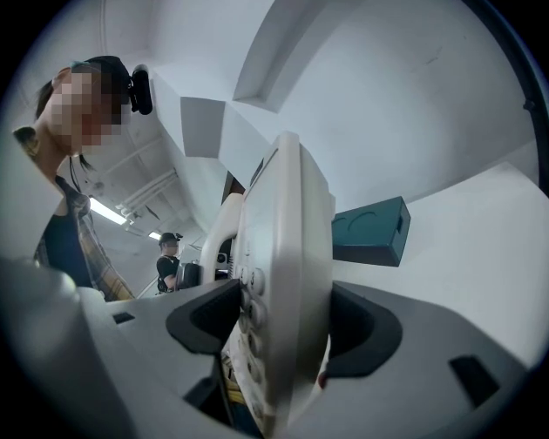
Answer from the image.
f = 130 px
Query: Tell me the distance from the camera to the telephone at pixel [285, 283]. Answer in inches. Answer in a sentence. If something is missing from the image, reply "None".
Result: Relative to the camera, the telephone at pixel [285, 283] sits at a depth of 2.3 in.
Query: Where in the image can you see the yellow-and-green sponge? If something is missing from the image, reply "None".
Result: None
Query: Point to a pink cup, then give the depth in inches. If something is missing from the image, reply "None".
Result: None
